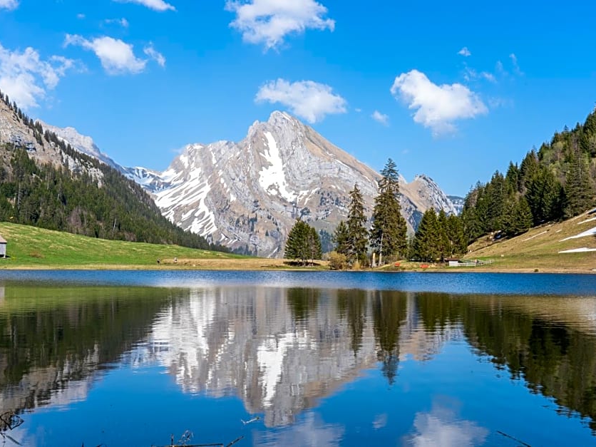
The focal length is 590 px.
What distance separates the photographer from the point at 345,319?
48164mm

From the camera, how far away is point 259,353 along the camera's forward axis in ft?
104

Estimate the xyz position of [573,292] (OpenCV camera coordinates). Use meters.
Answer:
(36.00, 9.05, 77.09)

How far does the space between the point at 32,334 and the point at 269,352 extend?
15698 mm

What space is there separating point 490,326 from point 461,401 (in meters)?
22.3

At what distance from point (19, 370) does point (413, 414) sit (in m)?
17.4

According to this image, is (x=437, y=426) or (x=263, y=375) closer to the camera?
(x=437, y=426)

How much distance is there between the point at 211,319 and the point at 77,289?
38537 millimetres

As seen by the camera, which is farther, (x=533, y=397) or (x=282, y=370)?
(x=282, y=370)

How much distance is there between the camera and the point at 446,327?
4324cm

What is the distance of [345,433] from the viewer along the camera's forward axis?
60.2 ft

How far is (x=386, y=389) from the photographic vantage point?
2404 cm

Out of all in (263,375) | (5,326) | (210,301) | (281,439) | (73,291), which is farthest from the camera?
(73,291)

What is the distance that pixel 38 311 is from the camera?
49.4 m

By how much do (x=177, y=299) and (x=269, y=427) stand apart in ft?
160

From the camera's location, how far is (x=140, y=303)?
5946cm

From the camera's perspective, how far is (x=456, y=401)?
73.9ft

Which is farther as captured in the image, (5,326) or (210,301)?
(210,301)

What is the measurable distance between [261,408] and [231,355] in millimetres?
10132

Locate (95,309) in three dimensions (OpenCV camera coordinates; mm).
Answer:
(-17929, 7635, 52049)

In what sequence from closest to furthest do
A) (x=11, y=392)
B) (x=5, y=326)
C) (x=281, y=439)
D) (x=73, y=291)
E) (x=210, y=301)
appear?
(x=281, y=439) < (x=11, y=392) < (x=5, y=326) < (x=210, y=301) < (x=73, y=291)

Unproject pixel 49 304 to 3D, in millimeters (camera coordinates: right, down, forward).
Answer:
(-23872, 7751, 56566)

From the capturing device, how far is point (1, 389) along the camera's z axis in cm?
2281
